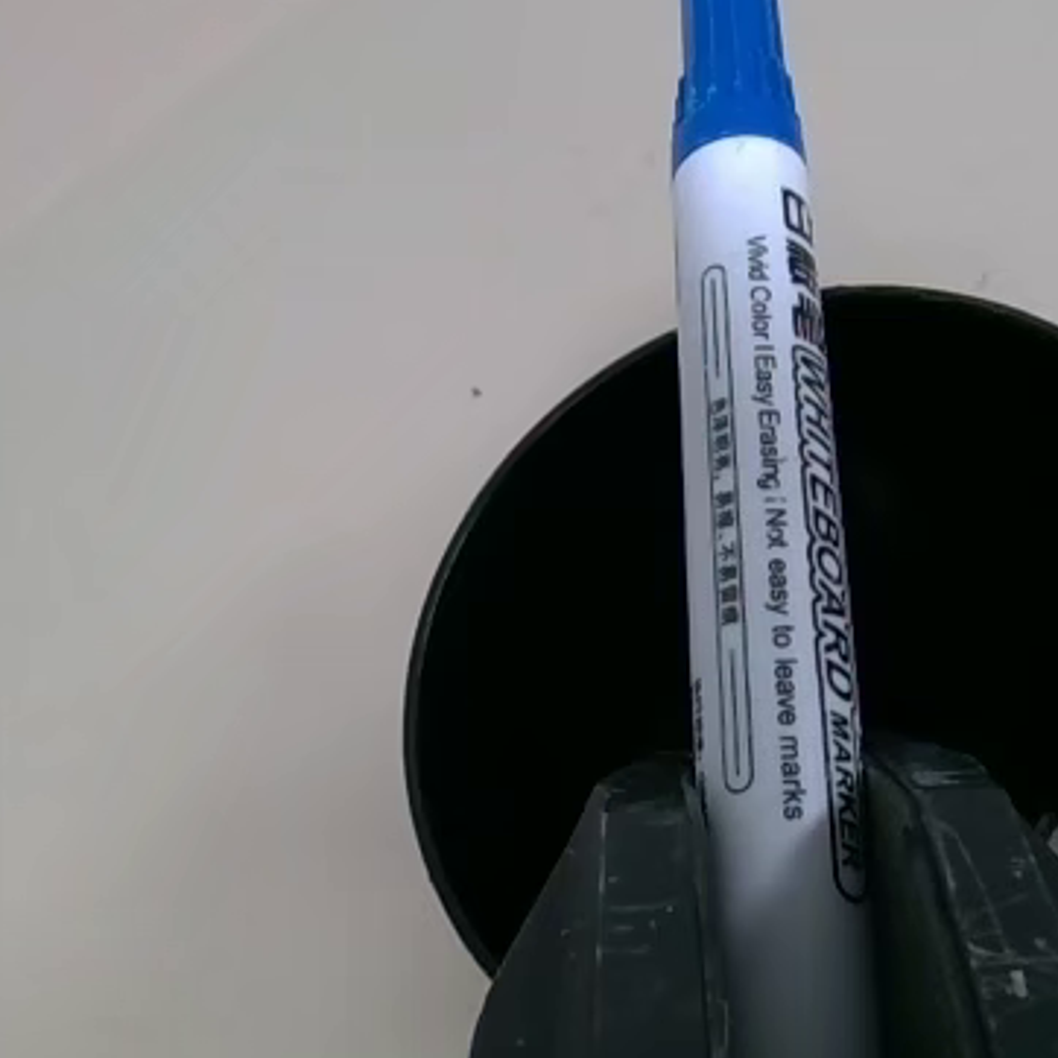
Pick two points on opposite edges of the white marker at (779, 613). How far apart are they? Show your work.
Physical size ≈ 1.3 cm
Endpoints: (687, 620), (847, 609)
Size in the image = √((847 − 687)² + (620 − 609)²) = 160 px
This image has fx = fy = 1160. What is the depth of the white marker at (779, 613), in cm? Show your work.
Distance from the camera = focal length × physical size ÷ size in the image = 1160 × 1.3 ÷ 160 = 9.4 cm
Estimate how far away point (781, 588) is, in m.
0.096
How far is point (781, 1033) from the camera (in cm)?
8.3
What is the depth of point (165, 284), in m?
0.338
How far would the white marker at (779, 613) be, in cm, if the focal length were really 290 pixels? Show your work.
Distance from the camera = focal length × physical size ÷ size in the image = 290 × 1.3 ÷ 160 = 2.4 cm
